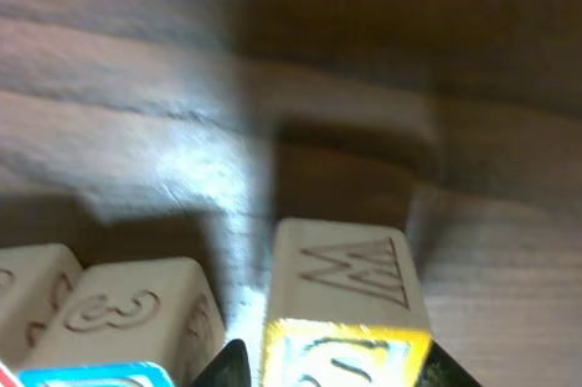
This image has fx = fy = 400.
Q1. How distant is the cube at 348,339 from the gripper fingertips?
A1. It measures 2.9cm.

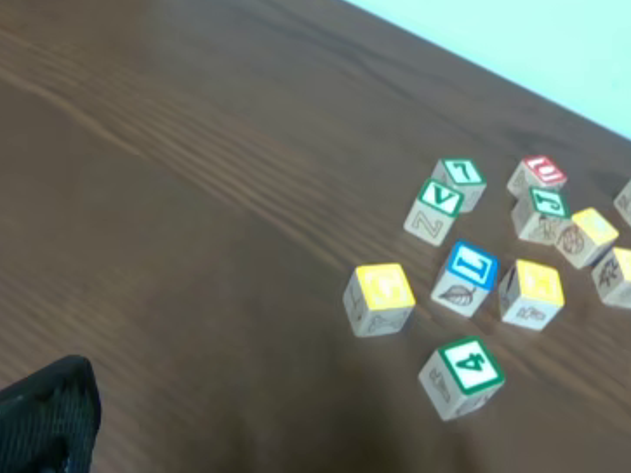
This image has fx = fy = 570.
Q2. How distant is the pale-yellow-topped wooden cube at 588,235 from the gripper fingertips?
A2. It measures 35.9cm.

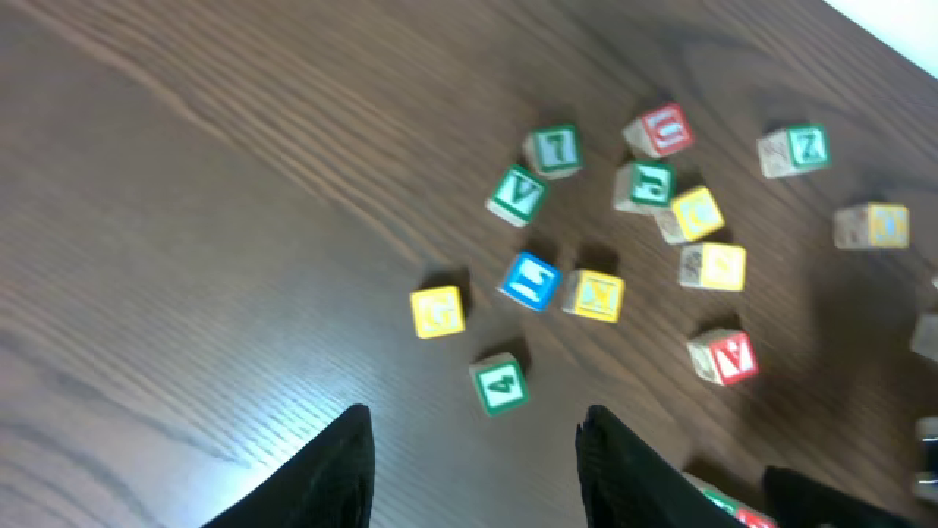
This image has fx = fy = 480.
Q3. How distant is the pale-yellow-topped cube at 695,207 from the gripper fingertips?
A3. It measures 28.8cm.

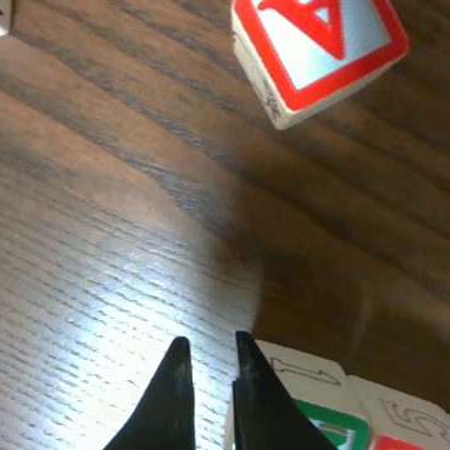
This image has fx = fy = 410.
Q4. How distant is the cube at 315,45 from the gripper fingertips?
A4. It measures 7.8cm.

